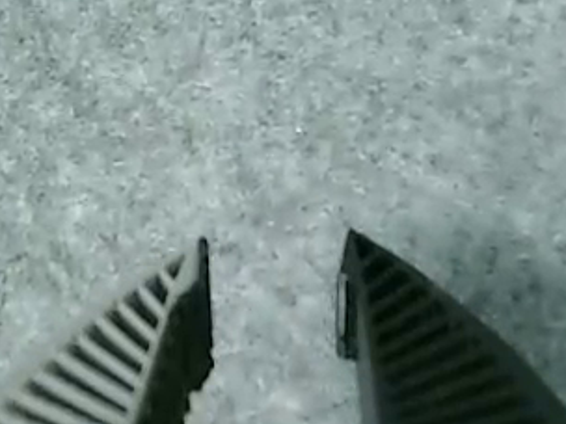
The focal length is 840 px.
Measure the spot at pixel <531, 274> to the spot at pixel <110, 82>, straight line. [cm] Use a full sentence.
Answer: The straight-line distance between the spot at pixel <531, 274> and the spot at pixel <110, 82> is 8.8 centimeters.
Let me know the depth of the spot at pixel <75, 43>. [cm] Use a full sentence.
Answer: The spot at pixel <75, 43> appears at a camera distance of 17.0 centimeters.
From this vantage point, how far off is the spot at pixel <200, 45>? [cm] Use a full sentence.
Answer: The distance between the lens and the spot at pixel <200, 45> is 16.3 centimeters.
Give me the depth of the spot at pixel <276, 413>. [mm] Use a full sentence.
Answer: Relative to the camera, the spot at pixel <276, 413> sits at a depth of 153 millimeters.
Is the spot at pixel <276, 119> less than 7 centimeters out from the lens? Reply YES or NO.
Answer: NO
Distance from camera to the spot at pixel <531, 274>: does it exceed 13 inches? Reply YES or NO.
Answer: NO
